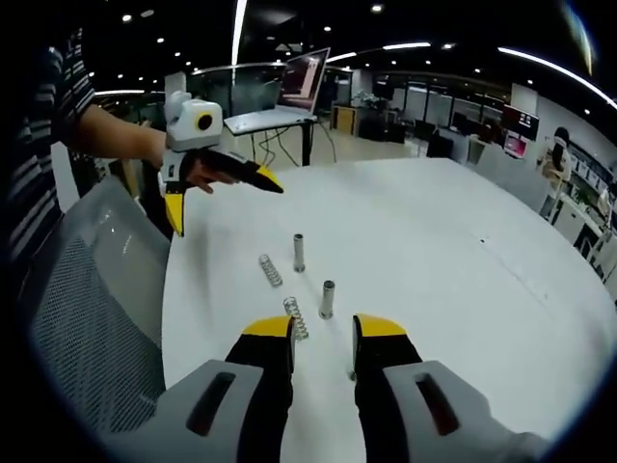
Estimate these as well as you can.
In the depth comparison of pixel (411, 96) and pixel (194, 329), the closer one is pixel (194, 329).
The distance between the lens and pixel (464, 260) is 11.7 in.
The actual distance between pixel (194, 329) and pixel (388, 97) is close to 231.5 in.
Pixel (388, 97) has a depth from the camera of 171.8 in.
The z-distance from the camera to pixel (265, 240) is 13.1 in.
